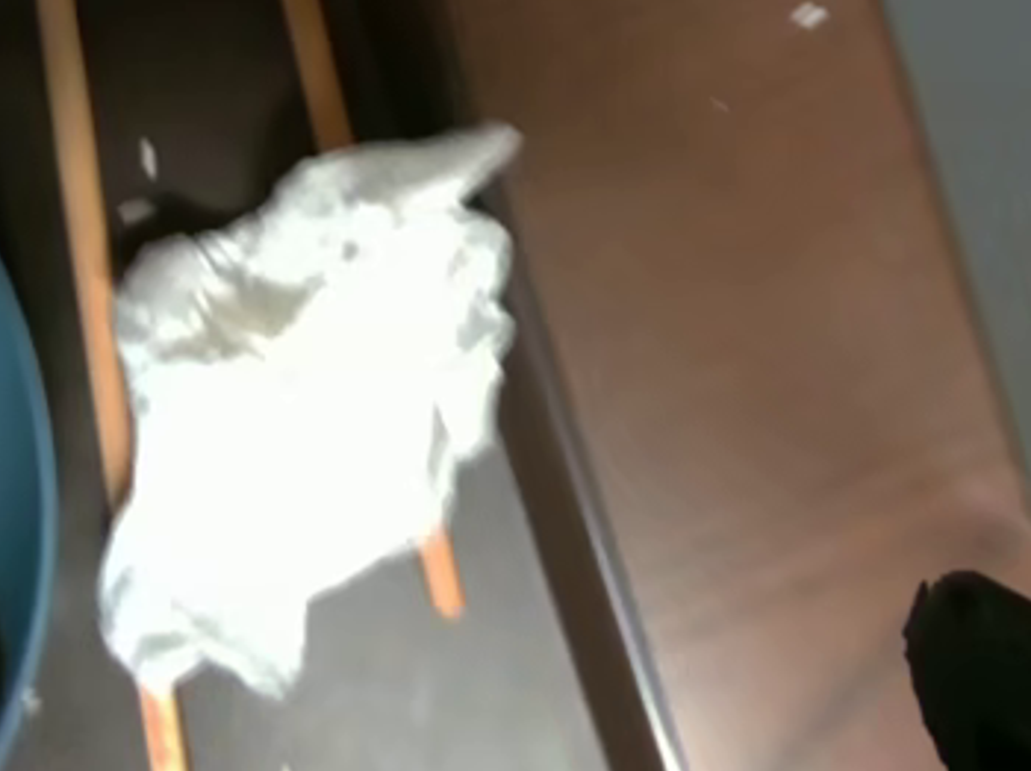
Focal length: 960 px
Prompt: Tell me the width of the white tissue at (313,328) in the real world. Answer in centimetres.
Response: ~7.0cm.

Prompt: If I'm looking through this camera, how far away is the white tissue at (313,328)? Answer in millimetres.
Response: ~182mm.

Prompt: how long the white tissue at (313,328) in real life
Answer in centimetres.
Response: ~11.3cm.

